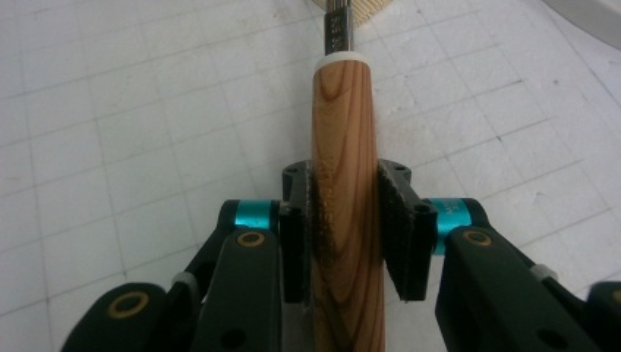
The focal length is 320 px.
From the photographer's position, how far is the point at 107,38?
13.3 cm

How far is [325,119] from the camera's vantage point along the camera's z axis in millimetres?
87

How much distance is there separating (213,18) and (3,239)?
0.113m

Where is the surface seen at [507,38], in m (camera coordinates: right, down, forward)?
(0.087, -0.061, 0.140)

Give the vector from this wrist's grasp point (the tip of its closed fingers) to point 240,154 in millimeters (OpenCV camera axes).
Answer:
(-35, -14, 6)

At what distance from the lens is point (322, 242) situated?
7.8 cm

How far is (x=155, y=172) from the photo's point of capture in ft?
0.376

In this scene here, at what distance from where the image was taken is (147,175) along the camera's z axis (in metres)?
0.114

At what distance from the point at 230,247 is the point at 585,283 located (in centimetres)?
12.0

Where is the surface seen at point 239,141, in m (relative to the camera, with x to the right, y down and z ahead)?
(-0.027, -0.013, 0.120)

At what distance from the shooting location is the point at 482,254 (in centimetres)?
6.1

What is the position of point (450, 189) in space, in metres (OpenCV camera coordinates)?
(0.051, 0.005, 0.116)

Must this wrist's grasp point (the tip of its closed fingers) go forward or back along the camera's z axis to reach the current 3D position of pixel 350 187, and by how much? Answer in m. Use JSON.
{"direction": "back", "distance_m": 0.032}

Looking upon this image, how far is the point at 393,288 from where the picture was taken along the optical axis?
10.0 cm

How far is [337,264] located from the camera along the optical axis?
0.075 meters

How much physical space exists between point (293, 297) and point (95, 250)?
0.246 feet

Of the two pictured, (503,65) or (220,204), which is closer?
(220,204)

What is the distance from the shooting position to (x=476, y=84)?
13.2cm

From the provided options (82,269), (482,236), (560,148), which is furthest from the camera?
(560,148)

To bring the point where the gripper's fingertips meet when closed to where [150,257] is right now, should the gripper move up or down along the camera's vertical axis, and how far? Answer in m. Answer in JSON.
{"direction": "down", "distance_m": 0.021}

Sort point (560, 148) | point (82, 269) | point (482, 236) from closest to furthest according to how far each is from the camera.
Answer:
point (482, 236), point (82, 269), point (560, 148)

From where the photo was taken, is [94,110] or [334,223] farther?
[94,110]

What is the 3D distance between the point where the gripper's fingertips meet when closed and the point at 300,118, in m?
0.033

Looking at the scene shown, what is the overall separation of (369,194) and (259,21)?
0.099 m

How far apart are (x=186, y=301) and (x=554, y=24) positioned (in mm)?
184

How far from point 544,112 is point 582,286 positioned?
0.067 meters

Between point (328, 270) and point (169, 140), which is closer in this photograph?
point (328, 270)
